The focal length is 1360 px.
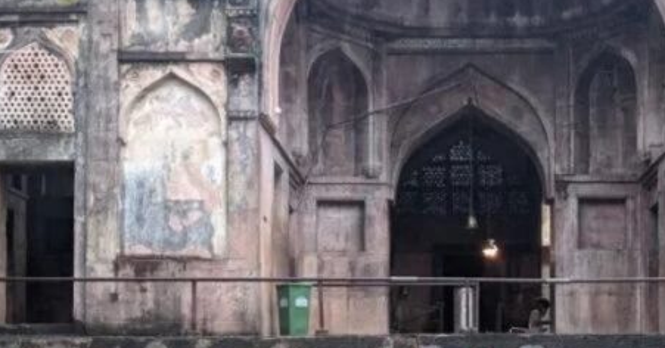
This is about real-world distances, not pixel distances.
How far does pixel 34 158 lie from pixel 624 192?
9.14 meters

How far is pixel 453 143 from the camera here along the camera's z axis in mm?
22787

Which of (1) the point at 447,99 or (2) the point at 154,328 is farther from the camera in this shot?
(1) the point at 447,99

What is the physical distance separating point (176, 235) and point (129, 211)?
62cm

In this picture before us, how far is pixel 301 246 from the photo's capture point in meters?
20.8

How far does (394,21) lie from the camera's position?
2102cm

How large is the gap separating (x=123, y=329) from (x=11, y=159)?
2.42 metres

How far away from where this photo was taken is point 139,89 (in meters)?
16.2

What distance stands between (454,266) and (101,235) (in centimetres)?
936

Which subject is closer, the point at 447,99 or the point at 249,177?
the point at 249,177

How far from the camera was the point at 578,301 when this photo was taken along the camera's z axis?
67.1 feet

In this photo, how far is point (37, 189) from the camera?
23106 millimetres

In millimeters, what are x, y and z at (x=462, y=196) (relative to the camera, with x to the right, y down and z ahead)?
(2188, 386, 22869)

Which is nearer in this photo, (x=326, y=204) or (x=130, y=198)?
(x=130, y=198)

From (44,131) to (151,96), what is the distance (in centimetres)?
130

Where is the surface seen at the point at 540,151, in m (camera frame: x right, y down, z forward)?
(3.25, -0.36, 21.16)

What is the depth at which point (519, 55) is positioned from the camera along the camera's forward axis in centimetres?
2128

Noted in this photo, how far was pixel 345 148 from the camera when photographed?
21.4m

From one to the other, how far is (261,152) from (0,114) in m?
3.08

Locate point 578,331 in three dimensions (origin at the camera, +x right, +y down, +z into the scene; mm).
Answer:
(3699, 2363, 20263)

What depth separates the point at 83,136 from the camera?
16.2 m
